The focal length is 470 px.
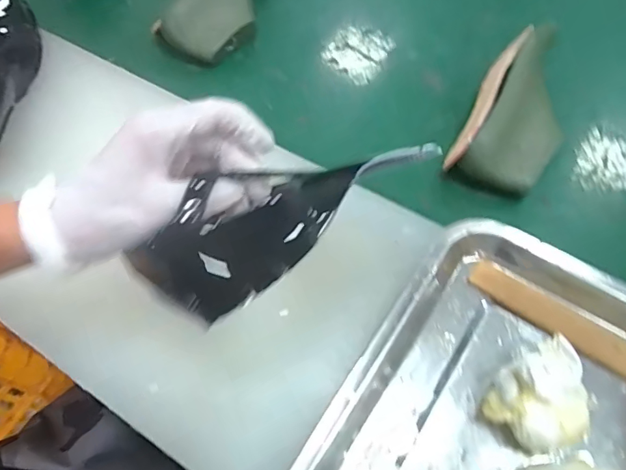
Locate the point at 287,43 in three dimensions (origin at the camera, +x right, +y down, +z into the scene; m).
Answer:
(-0.031, -0.229, 0.569)

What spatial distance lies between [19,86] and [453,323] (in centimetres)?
44.5

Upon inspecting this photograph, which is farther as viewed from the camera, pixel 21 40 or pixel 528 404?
pixel 21 40

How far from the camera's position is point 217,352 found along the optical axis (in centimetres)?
34.3

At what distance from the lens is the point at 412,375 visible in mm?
324

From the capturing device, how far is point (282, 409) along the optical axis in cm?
32.3

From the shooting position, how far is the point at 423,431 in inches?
12.14

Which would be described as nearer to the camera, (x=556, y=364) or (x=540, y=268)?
(x=556, y=364)

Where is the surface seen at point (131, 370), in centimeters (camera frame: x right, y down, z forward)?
(-12.8, 9.5, 33.5)

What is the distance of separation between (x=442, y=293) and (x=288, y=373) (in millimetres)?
126

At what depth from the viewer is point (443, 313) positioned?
345 millimetres

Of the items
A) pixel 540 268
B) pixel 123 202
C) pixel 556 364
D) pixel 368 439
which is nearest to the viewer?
pixel 123 202

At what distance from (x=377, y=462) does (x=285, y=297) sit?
0.417 feet

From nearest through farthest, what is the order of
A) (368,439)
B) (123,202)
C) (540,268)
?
(123,202) < (368,439) < (540,268)

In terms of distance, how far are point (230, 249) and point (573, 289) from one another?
0.25 m

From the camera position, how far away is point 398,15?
59.2cm

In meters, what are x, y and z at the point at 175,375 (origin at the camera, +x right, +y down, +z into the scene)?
(-0.097, 0.099, 0.335)

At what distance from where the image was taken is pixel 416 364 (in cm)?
32.7

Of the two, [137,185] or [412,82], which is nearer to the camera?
[137,185]

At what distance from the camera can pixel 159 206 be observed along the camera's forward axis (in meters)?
0.25

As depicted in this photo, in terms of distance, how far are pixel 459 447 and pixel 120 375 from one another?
0.769 feet

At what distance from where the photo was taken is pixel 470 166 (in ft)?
1.41

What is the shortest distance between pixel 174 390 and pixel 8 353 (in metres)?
0.27
